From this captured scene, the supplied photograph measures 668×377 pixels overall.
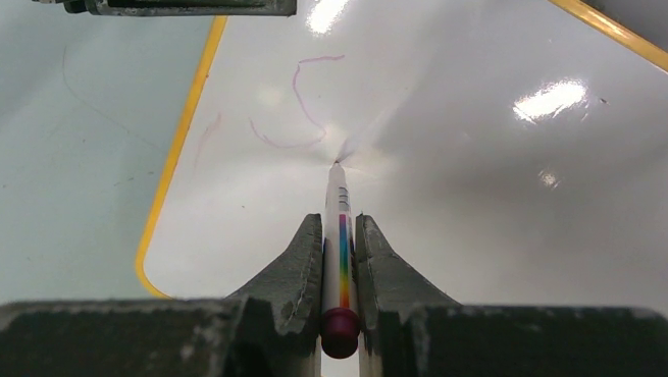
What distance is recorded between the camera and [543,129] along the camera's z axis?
20.0cm

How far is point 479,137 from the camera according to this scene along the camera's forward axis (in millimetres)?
208

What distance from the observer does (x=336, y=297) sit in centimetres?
9.8

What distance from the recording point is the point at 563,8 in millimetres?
175

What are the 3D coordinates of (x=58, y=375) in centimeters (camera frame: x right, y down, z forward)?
(-2.0, 1.4, 3.2)

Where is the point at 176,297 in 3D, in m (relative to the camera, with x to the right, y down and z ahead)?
(-0.108, 0.074, 0.304)

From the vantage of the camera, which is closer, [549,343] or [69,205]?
[549,343]

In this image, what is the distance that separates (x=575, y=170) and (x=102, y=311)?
21.8cm

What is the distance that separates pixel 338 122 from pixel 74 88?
257 millimetres

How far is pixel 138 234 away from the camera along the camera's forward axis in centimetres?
34.0

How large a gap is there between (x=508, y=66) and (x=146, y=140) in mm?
283

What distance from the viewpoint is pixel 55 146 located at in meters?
0.344

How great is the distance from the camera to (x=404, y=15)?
0.189 meters

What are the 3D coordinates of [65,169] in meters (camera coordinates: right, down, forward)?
(-0.208, -0.015, 0.342)

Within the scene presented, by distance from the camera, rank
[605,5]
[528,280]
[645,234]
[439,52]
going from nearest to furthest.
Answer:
[439,52], [645,234], [528,280], [605,5]

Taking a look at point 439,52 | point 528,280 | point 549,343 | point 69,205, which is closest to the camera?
point 549,343

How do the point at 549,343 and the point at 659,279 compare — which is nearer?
the point at 549,343

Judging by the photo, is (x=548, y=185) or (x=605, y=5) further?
(x=605, y=5)

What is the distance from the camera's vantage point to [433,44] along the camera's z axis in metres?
0.193

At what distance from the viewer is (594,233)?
22.0cm

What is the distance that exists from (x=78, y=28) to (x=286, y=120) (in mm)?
256

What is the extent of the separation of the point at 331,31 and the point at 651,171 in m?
0.162

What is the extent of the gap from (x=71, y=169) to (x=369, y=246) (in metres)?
0.316
